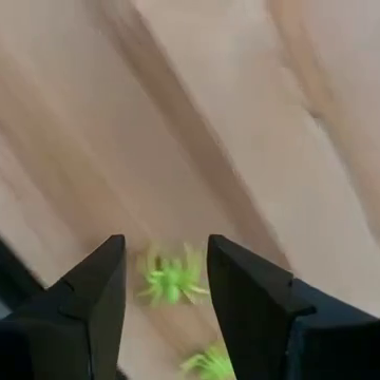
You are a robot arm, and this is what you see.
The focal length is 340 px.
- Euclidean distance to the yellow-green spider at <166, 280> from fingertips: 47 millimeters
